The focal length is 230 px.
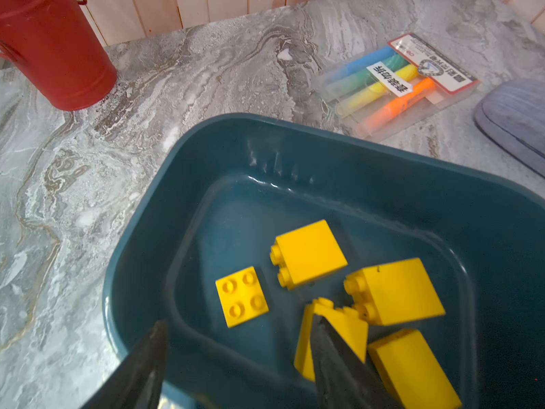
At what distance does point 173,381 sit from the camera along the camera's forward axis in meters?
0.104

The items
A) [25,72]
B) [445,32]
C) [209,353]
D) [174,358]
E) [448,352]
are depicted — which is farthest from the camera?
[445,32]

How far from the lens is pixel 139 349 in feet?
0.225

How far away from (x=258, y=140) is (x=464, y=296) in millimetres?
184

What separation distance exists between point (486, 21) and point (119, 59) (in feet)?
1.592

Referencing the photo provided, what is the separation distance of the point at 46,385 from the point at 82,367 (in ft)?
0.089

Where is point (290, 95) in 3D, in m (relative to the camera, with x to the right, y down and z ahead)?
(0.018, -0.118, 0.269)

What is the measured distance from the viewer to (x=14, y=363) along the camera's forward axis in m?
0.145

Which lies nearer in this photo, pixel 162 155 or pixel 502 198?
pixel 502 198

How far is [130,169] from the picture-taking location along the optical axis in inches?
8.54

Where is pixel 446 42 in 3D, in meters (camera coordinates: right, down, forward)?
(0.212, -0.188, 0.318)

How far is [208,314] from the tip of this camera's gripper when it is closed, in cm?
8.6

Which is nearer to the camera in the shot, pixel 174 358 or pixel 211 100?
pixel 174 358

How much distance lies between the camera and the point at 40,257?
175 mm

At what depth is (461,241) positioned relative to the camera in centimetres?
19.3

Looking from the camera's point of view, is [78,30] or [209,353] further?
[78,30]

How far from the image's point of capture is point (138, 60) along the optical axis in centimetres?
28.2

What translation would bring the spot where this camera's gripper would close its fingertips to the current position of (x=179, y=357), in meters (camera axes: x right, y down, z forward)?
(-0.039, 0.037, 0.036)

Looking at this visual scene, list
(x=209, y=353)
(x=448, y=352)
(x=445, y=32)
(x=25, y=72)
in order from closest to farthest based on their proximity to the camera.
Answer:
(x=209, y=353)
(x=448, y=352)
(x=25, y=72)
(x=445, y=32)

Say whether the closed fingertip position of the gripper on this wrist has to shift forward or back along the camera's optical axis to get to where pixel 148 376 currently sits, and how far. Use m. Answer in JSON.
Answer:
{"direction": "back", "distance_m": 0.026}

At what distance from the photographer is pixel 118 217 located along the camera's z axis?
196 millimetres

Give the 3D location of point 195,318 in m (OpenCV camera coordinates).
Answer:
(-0.059, 0.081, 0.165)

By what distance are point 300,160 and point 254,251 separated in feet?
0.259

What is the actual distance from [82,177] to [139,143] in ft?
0.217

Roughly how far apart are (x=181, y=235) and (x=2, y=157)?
0.242 m

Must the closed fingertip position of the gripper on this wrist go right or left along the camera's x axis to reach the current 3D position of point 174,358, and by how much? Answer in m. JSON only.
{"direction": "left", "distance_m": 0.040}

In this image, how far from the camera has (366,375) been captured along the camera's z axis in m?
0.068
